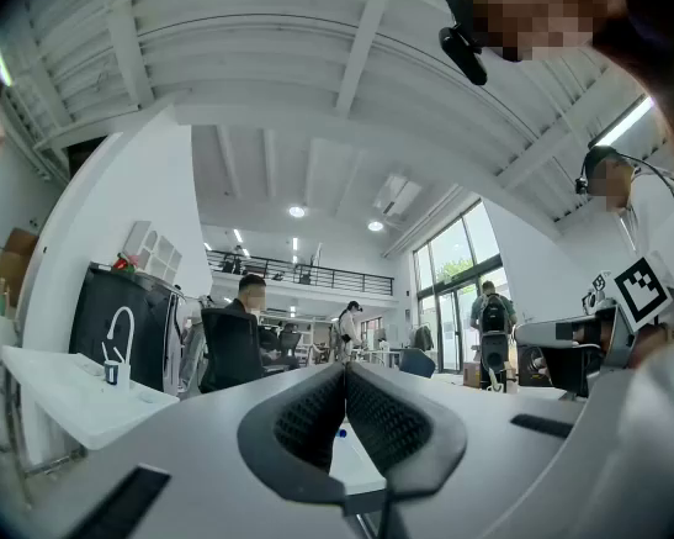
Any idea how far the spot at (210, 153) is from the spot at (242, 286) (centimeters)? Round it. Format: JSON
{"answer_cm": 622}

How far off is the spot at (242, 286) from whoever took this picture (centimeters)? Round it. Format: JSON
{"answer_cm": 138}

What depth would a depth sensor at the camera report for the spot at (207, 204) (centimeters)? Round it. Format: JSON
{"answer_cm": 643}

Out of the spot at (210, 153) and the spot at (242, 262), which is closer in? Format: JSON
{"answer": "spot at (210, 153)"}

I'm wondering how far the spot at (242, 262) is from the spot at (218, 193). I need it in centimeters. Round it. Format: JSON
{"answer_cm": 293}

Please determine how far apart the spot at (460, 178) and the spot at (251, 264) are. I need it in centimeters. Round it. Format: JSON
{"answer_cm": 722}

